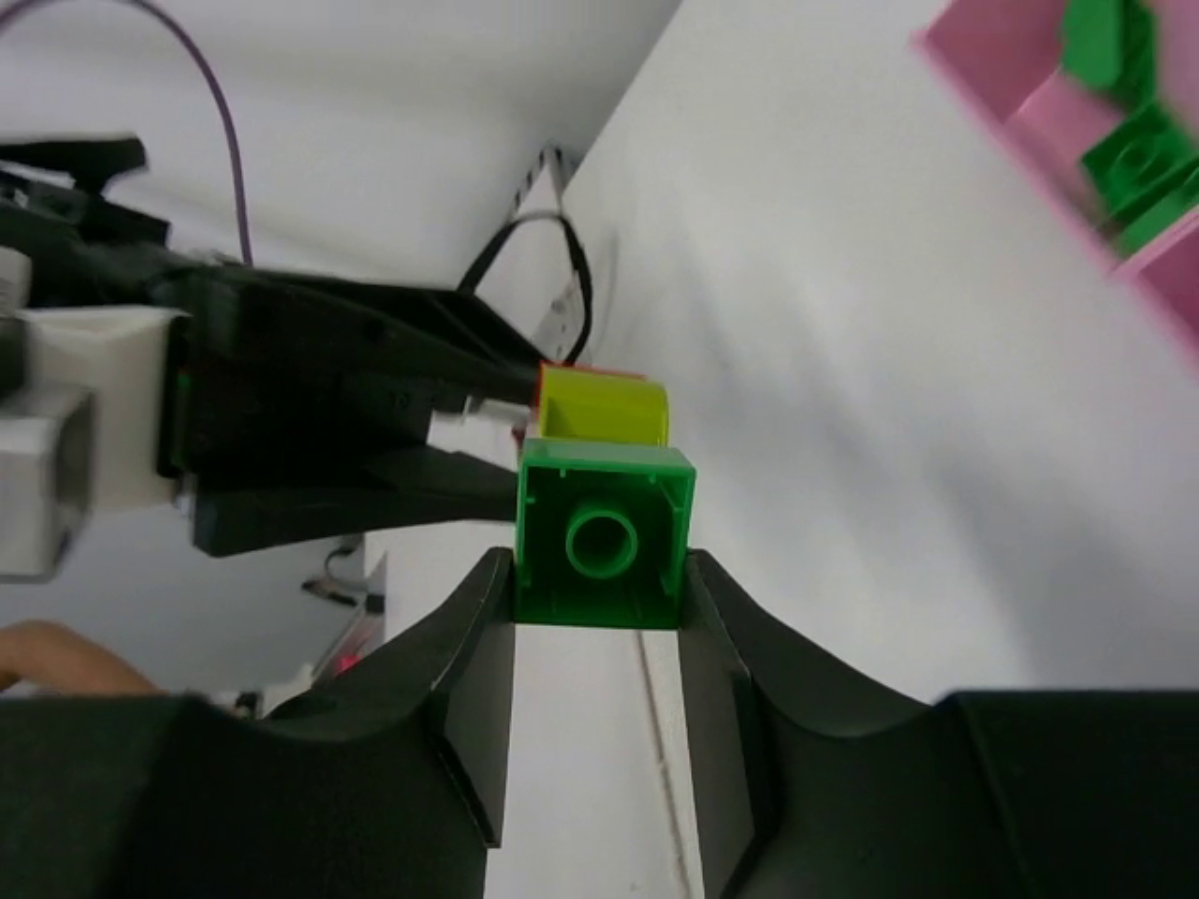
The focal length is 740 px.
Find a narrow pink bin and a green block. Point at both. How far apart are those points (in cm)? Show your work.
Narrow pink bin: pixel (997, 47), depth: about 30.4 cm
Green block: pixel (602, 506), depth: about 13.6 cm
Difference in the image plane: about 24.3 cm
Depth difference = 30.4 - 13.6 = 16.8 cm
Distance = sqrt(difference in the image plane^2 + depth difference^2) = sqrt(24.3^2 + 16.8^2) = 29.5 cm
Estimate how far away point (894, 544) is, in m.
0.34
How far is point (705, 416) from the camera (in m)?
0.49
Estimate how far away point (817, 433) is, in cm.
40.1
